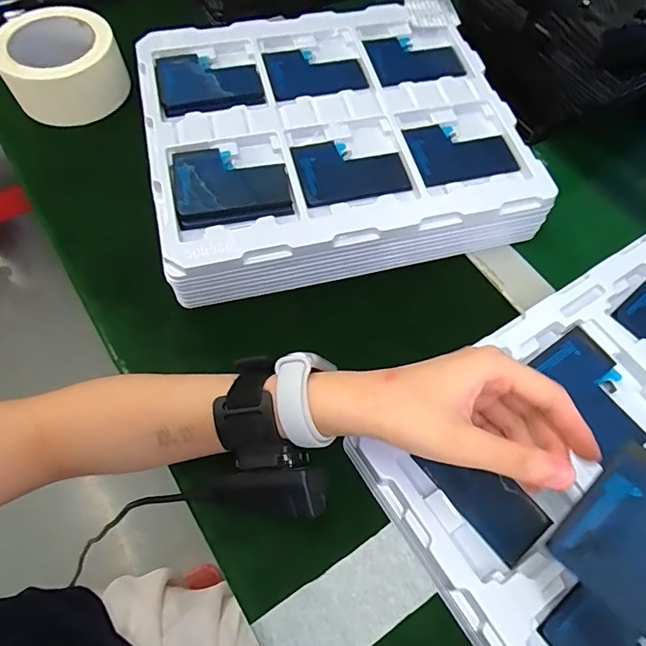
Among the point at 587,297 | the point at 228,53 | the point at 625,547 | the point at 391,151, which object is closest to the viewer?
the point at 625,547

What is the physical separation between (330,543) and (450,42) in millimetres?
498

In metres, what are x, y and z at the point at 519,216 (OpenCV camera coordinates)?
(0.169, -0.091, 0.405)

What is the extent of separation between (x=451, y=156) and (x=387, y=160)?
0.058m

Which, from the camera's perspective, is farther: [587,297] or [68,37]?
[68,37]

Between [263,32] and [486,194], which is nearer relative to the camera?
[486,194]

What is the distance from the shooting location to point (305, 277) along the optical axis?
41.0cm

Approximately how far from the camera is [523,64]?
0.535 m

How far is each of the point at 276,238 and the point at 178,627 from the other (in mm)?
387

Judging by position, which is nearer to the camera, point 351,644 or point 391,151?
point 351,644

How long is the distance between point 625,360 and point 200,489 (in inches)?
12.71

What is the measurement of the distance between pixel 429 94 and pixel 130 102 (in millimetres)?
308

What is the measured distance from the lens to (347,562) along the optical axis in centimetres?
31.4

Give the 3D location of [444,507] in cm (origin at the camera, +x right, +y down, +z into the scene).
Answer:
(7.9, 11.9, 30.2)

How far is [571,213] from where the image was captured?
0.569m

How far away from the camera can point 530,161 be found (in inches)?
16.42

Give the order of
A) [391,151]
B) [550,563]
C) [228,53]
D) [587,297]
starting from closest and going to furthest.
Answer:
[550,563]
[587,297]
[391,151]
[228,53]

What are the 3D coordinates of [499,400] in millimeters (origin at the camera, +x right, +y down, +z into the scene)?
(105, 46, 277)

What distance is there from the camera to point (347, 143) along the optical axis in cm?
43.6

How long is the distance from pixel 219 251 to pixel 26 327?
125.7cm

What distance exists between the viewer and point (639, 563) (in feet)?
0.668

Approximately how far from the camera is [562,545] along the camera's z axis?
22.1 centimetres

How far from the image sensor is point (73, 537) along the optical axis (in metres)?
0.802
